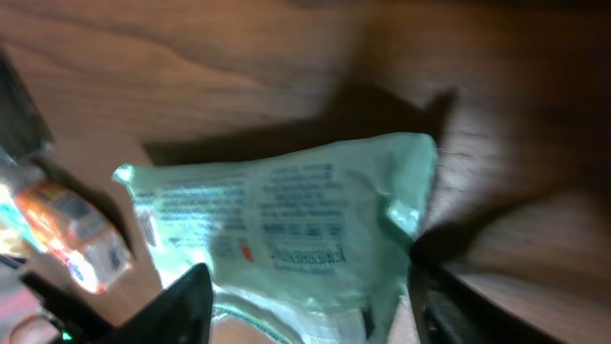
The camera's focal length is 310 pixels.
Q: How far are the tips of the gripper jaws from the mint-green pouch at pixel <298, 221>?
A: About 2.3 cm from the mint-green pouch at pixel <298, 221>.
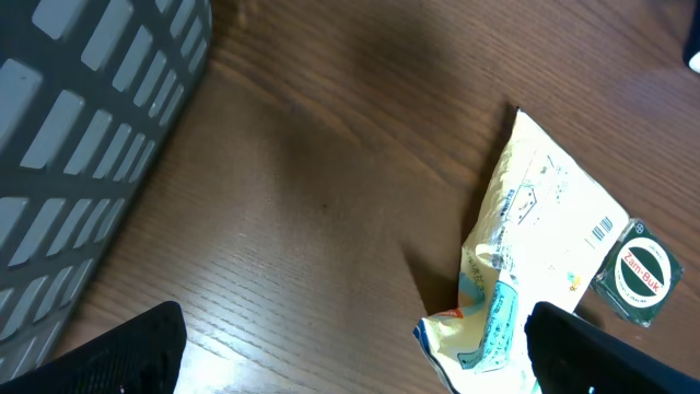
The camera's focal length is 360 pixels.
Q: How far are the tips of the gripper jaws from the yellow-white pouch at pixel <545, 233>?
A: About 20.5 cm from the yellow-white pouch at pixel <545, 233>.
